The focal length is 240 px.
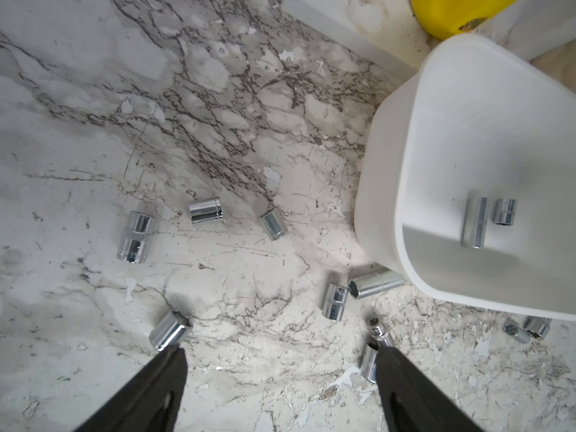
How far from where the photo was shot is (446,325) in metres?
0.255

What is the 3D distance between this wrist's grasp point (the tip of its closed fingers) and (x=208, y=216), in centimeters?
9.8

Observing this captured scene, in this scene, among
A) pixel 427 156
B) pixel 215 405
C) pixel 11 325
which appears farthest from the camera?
pixel 427 156

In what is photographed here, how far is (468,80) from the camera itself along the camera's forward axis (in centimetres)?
19.3

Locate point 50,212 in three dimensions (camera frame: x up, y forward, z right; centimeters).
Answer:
(0.2, 14.4, -14.7)

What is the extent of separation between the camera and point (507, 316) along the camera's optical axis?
28.6cm

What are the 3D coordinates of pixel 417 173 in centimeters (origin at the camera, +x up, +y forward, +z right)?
(3.7, 23.2, 12.1)

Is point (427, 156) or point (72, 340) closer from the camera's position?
point (72, 340)

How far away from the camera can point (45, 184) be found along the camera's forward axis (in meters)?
0.143

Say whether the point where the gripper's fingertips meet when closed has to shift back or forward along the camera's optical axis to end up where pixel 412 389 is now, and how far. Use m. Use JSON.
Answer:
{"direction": "back", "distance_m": 0.024}

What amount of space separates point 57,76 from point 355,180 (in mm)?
218

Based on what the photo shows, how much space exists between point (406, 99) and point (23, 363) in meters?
0.285

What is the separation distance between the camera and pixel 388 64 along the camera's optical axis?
8.40 inches

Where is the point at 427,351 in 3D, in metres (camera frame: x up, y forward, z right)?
(-0.128, 0.248, 0.140)

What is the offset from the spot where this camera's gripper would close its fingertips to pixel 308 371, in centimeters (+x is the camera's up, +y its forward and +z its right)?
(-7.2, 11.0, 2.0)

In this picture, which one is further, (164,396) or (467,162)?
(467,162)

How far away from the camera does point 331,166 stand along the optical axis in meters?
0.206

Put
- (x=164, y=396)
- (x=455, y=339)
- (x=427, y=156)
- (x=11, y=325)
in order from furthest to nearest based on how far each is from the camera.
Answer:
(x=455, y=339) > (x=427, y=156) > (x=11, y=325) > (x=164, y=396)

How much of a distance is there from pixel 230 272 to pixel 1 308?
0.445ft

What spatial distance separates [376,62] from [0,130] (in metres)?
0.267

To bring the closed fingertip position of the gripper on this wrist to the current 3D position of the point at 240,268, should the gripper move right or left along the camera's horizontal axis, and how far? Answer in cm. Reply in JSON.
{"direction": "left", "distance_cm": 3.3}

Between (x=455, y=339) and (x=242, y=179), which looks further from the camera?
(x=455, y=339)

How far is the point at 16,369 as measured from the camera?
0.140m

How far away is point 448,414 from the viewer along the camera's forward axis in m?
0.062

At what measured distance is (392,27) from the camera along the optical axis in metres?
0.203

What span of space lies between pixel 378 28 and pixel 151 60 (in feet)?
0.568

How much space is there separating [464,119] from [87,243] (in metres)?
0.325
